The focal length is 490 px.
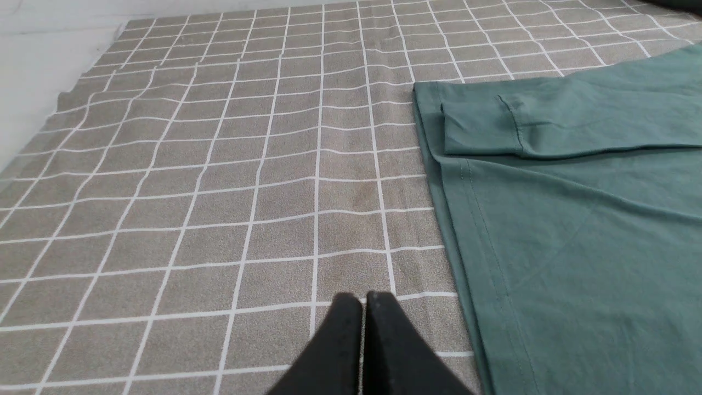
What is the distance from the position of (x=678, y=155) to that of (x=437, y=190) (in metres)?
0.181

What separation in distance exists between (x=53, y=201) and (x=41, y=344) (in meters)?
0.146

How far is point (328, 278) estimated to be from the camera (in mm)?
306

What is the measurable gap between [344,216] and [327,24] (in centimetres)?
37.9

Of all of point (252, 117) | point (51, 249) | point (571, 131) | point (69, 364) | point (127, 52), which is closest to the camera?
point (69, 364)

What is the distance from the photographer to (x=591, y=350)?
0.835ft

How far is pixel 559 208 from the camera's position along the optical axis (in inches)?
13.30

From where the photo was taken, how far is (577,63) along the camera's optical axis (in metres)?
0.489

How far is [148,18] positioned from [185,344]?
589mm

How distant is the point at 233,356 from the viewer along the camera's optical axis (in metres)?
0.270

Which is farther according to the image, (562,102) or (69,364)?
(562,102)

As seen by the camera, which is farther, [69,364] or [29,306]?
[29,306]

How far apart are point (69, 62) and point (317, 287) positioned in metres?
0.542

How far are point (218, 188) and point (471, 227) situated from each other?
7.68 inches

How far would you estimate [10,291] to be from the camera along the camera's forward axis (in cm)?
32.0

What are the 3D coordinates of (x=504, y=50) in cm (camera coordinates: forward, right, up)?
(52.8, 16.1, 16.3)

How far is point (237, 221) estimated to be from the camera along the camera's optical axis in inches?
13.99

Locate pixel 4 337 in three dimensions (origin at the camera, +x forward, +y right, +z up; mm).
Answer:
(292, -206, -79)

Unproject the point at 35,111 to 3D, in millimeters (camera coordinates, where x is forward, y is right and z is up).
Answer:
(545, -349, 101)

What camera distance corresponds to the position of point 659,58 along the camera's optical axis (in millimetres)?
472

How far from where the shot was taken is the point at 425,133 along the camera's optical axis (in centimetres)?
41.9

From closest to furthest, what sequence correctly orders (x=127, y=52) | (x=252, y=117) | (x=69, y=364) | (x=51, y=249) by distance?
(x=69, y=364), (x=51, y=249), (x=252, y=117), (x=127, y=52)
